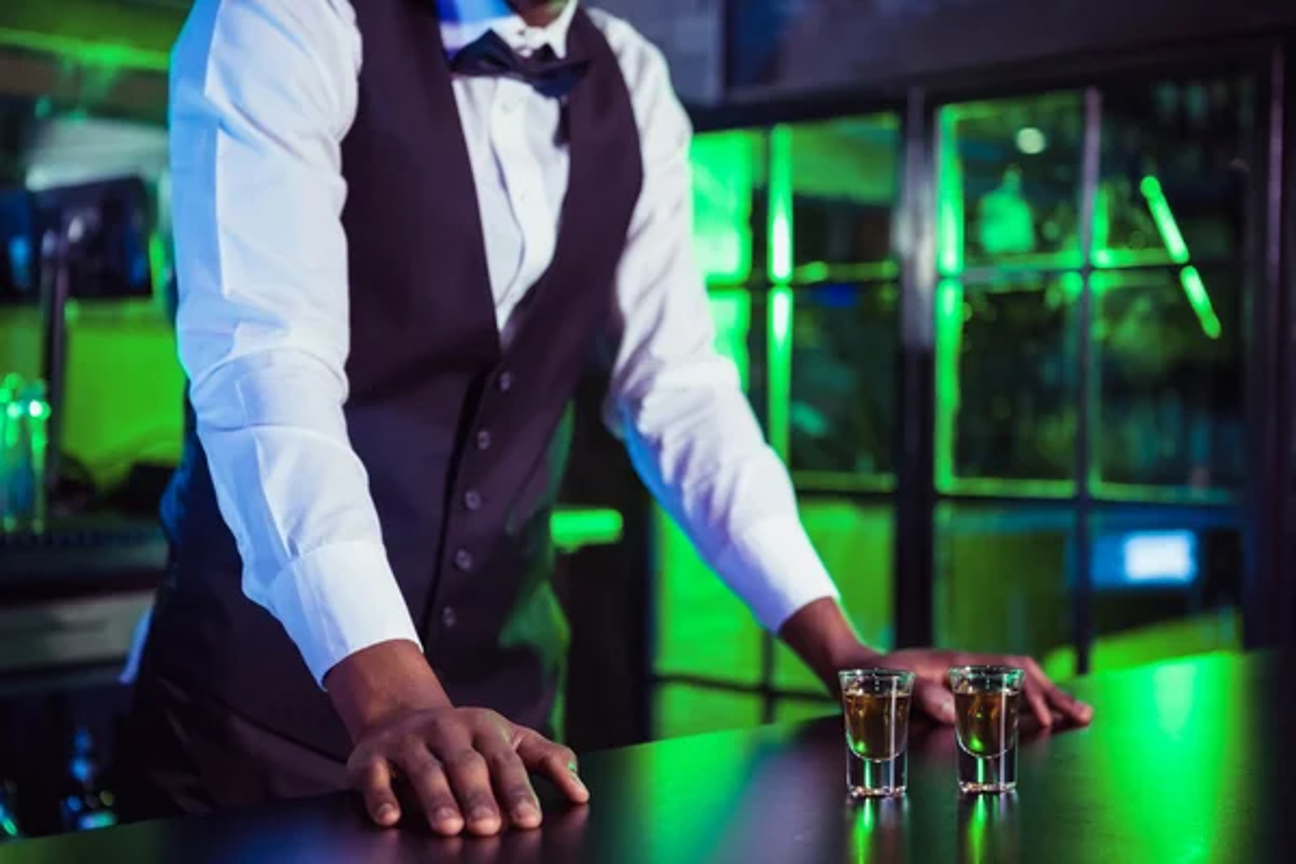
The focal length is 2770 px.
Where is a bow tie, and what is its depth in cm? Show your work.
Location: (519, 65)
Opposite edges: (459, 52), (582, 76)
Span in the image = √((582 - 459)² + (76 - 52)²) = 125 px
True span ≈ 10.3 cm
Distance from the camera = focal length × true span / span in the image = 2770 × 10.3 / 125 = 228.2 cm
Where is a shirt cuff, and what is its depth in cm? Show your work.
Location: (340, 603)
Opposite edges: (253, 599), (402, 599)
Span in the image = 402 - 253 = 149 px
True span ≈ 10.3 cm
Distance from the camera = focal length × true span / span in the image = 2770 × 10.3 / 149 = 191.5 cm
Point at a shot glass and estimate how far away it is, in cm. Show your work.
Location: (988, 726)
Opposite edges: (986, 666), (990, 793)
Span in the image = √((990 - 986)² + (793 - 666)²) = 127 px
True span ≈ 8.4 cm
Distance from the camera = focal length × true span / span in the image = 2770 × 8.4 / 127 = 183.2 cm
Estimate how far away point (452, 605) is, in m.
2.276
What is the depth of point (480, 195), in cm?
227.0
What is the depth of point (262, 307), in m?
2.034
